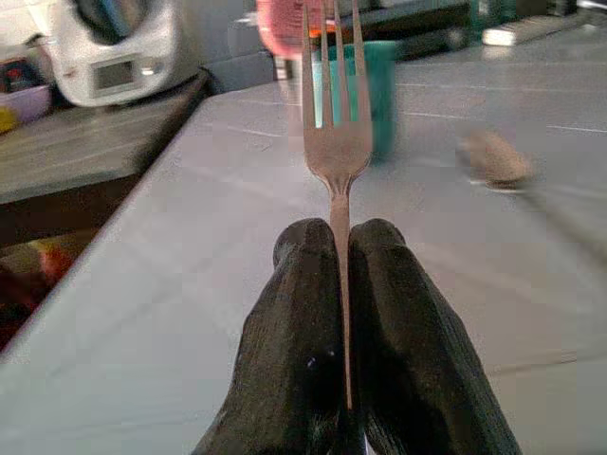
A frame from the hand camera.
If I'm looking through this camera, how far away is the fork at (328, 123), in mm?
133

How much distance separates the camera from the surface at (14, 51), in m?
1.037

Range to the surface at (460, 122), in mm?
380

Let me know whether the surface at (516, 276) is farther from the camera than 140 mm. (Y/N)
Y

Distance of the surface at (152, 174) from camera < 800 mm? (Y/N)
Y

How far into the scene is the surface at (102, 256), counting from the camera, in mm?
305

